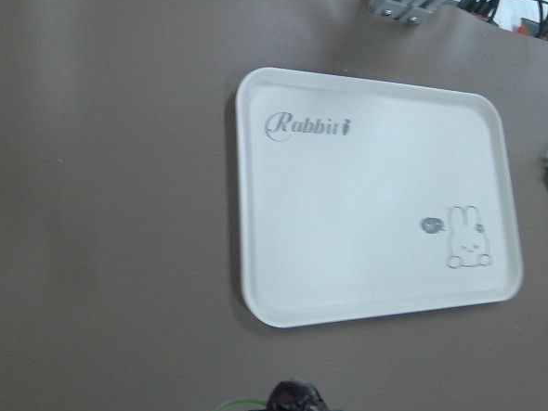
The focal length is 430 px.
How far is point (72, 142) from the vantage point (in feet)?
1.017

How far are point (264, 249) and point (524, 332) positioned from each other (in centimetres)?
30.3

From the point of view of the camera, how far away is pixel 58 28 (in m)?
0.320

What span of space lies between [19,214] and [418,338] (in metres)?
0.344

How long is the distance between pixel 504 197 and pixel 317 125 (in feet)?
0.774

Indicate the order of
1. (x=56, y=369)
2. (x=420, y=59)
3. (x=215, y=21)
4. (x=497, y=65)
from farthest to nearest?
(x=497, y=65) > (x=420, y=59) > (x=215, y=21) > (x=56, y=369)

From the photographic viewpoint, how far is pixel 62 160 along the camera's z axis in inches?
12.03

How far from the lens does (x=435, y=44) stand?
47.8 centimetres

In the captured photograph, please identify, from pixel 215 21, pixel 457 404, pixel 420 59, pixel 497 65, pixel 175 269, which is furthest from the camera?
pixel 497 65

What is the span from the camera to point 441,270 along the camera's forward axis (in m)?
0.423

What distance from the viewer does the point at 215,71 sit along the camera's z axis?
365 mm

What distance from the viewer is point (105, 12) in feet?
1.104

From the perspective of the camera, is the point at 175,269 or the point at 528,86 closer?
the point at 175,269

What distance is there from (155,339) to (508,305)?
1.173 ft

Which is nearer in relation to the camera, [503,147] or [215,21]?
[215,21]

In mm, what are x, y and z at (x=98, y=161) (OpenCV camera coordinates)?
(-129, -32, 315)

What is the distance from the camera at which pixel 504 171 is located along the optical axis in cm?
47.9

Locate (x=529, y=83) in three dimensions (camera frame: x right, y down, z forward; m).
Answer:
(0.313, -0.149, 0.532)

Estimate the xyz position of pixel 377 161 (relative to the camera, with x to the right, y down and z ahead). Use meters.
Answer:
(0.099, -0.042, 0.416)

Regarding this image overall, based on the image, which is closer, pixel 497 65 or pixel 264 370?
pixel 264 370

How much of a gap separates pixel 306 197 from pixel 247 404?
0.173 m

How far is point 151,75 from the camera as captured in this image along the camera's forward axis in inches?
13.48

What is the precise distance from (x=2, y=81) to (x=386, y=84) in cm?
33.5
